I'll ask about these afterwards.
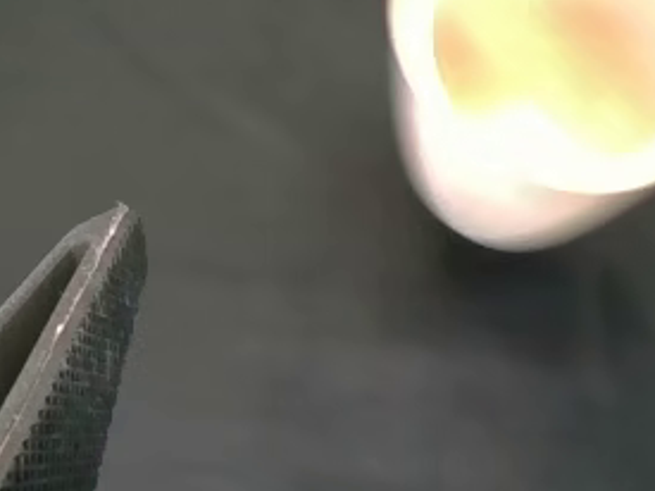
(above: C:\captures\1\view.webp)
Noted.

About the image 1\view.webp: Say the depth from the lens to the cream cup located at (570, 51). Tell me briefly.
Around 21.1 centimetres.
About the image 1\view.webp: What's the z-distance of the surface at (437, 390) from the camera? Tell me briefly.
Depth: 25.5 centimetres.
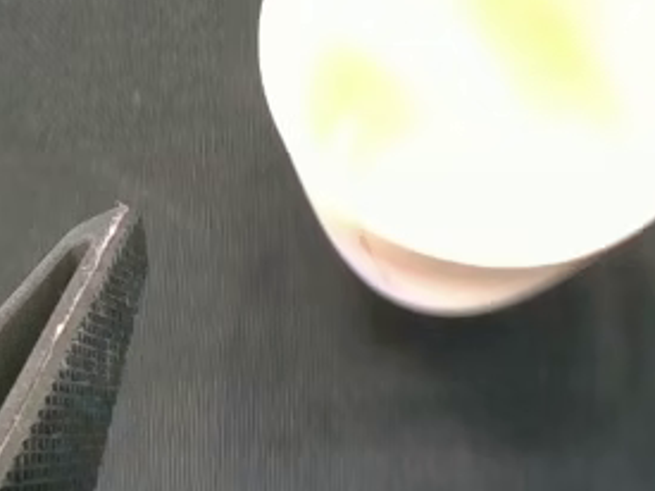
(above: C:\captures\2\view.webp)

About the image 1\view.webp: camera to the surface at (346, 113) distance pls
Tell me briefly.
About 28.5 centimetres from the camera.
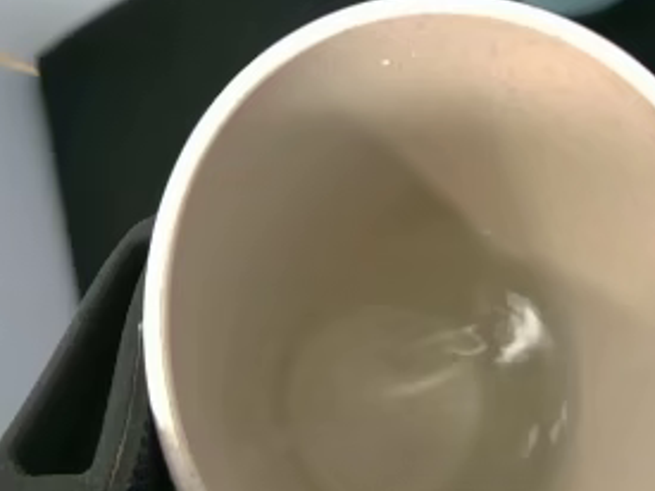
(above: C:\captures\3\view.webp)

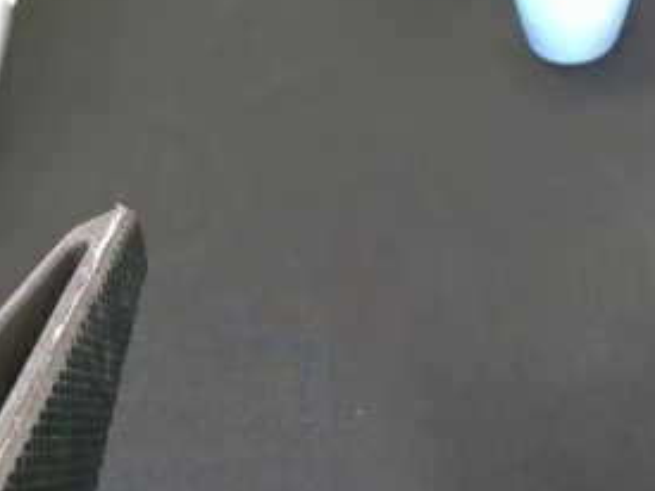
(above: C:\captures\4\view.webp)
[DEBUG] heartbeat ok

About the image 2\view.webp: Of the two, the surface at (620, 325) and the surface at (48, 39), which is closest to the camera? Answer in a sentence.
The surface at (620, 325) is nearer the lens.
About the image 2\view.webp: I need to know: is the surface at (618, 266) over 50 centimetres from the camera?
no
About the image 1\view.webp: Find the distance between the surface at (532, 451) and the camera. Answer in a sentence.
I'd say 24.9 centimetres.
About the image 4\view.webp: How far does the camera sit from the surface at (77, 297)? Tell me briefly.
Maybe 10.3 centimetres.
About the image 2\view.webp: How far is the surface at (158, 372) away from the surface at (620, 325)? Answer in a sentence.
My estimate is 13.1 centimetres.
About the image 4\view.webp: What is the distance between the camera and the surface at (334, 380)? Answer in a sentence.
The surface at (334, 380) sits about 35.5 centimetres away.
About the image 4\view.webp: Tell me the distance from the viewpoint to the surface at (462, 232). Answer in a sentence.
It's 39.3 centimetres away.
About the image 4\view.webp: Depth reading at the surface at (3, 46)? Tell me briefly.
Maybe 64.6 centimetres.
